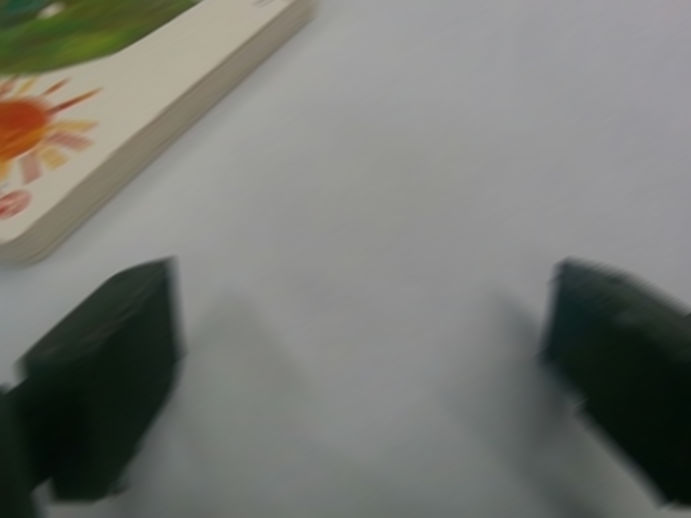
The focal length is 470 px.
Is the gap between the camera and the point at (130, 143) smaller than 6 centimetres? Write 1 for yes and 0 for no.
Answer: 0
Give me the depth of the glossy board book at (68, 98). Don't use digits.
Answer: thirteen centimetres
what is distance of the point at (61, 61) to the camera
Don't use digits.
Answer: thirteen centimetres
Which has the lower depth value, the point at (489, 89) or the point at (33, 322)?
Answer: the point at (33, 322)
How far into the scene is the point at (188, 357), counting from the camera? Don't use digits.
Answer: ten centimetres
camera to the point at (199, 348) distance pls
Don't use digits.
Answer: ten centimetres
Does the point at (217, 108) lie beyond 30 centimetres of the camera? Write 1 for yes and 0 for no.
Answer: 0
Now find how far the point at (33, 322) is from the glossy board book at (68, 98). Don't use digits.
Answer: six centimetres
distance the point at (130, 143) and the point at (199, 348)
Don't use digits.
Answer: six centimetres
